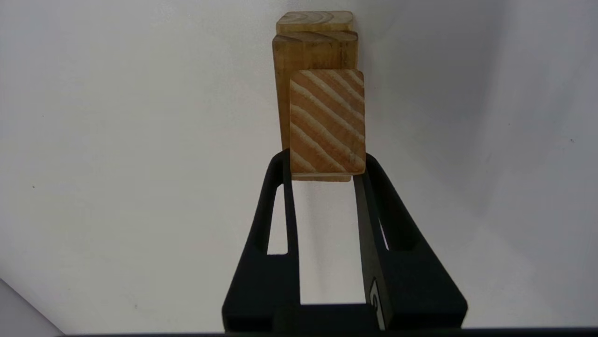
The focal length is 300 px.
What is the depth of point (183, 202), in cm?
21.7
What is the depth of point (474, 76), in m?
0.138
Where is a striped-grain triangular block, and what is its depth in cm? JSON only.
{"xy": [326, 121], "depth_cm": 9.4}
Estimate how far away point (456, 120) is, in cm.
15.1
